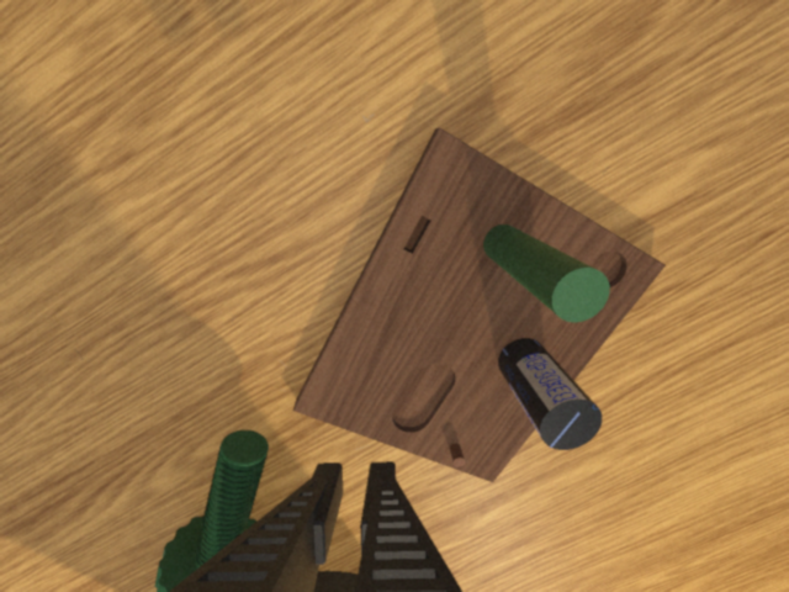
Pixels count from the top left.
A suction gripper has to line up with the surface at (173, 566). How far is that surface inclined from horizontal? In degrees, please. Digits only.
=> 90
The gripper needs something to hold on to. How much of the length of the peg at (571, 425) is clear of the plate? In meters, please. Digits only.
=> 0.043
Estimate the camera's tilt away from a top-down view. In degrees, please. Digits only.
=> 22
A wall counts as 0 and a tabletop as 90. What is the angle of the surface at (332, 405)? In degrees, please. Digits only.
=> 90
